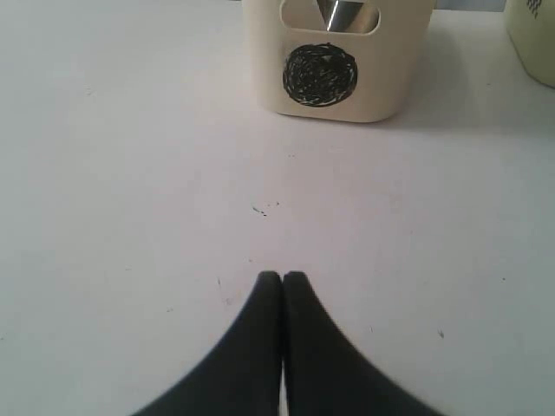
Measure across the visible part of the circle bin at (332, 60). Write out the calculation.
True span ≈ 14.8 cm
Opposite edges: (251, 61), (415, 61)
Apparent span = 415 - 251 = 164 px
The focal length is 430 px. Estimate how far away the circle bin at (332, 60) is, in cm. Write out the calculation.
Distance = focal length × true span / apparent span = 430 × 14.8 / 164 = 38.8 cm
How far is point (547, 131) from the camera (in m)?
0.422
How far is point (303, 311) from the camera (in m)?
0.092
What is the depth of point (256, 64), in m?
0.399
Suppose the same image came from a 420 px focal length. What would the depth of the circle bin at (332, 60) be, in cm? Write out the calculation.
Distance = focal length × true span / apparent span = 420 × 14.8 / 164 = 37.9 cm
